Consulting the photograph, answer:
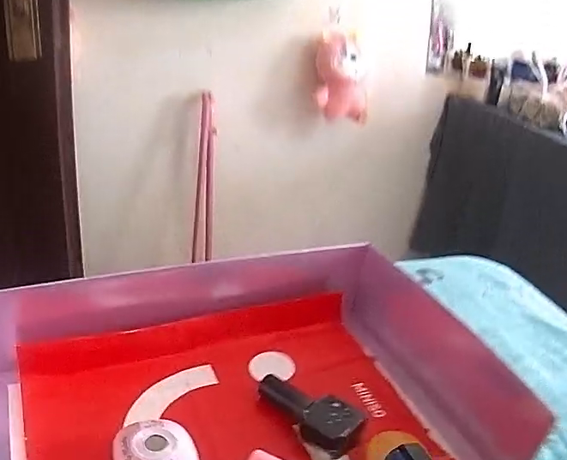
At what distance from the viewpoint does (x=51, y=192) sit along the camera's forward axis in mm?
912

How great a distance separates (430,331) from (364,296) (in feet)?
0.26

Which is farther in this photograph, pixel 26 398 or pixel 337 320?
pixel 337 320

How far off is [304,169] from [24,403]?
3.980 feet

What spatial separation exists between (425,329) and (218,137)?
1040 mm

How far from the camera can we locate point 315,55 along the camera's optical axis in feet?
4.33

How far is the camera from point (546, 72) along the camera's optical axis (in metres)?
1.50

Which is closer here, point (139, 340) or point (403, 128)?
point (139, 340)

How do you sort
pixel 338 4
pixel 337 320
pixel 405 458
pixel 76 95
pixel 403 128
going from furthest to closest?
pixel 403 128 → pixel 338 4 → pixel 76 95 → pixel 337 320 → pixel 405 458

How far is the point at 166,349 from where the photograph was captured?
0.36 metres

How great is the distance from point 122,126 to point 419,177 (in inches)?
36.34

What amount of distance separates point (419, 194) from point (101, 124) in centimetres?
99.6

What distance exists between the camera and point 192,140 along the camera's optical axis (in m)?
1.30

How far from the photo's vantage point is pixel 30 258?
963 mm

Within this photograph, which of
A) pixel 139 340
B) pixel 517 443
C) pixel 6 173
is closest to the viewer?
pixel 517 443

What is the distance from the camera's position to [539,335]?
0.45m

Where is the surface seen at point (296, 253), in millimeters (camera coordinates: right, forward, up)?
(10, 393, -18)

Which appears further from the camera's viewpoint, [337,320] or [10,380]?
[337,320]

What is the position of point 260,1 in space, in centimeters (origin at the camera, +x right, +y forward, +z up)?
(-3.6, 122.0, 56.4)

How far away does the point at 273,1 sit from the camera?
1.23 metres

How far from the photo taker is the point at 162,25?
115.2cm

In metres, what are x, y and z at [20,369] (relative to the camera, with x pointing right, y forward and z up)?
(-0.175, 0.313, -0.092)

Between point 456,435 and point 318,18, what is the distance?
118.8 centimetres
